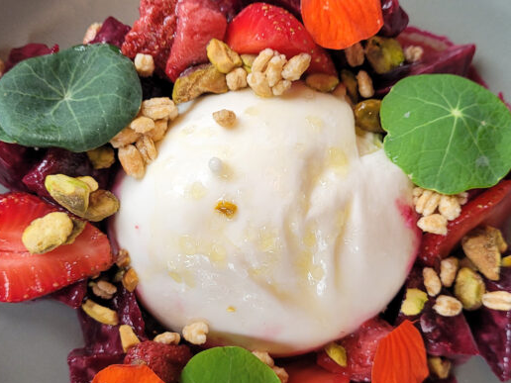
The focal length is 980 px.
the burrata cheese physical width - 77 millimetres
depth of the sliced strawberry at pixel <27, 265> - 252 millimetres
